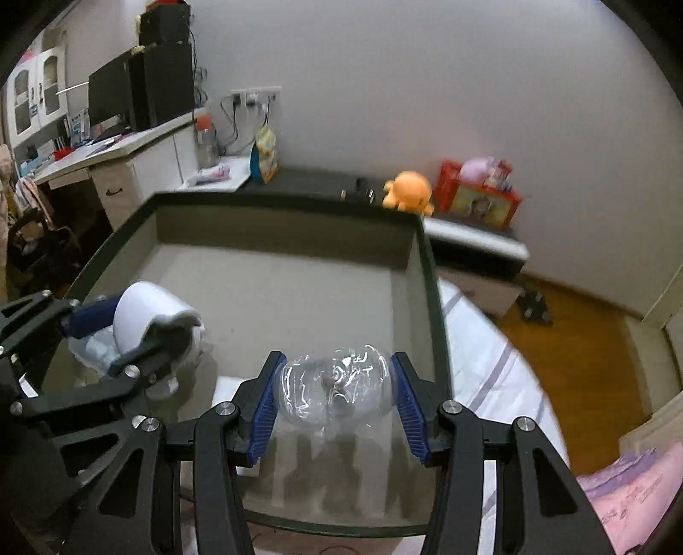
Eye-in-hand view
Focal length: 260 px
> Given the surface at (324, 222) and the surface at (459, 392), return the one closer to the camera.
the surface at (459, 392)
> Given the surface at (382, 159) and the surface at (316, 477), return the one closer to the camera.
the surface at (316, 477)
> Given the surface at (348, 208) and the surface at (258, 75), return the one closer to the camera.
the surface at (348, 208)
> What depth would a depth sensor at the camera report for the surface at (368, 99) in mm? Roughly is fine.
849 millimeters
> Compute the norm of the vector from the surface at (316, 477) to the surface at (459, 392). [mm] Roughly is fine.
115 millimeters
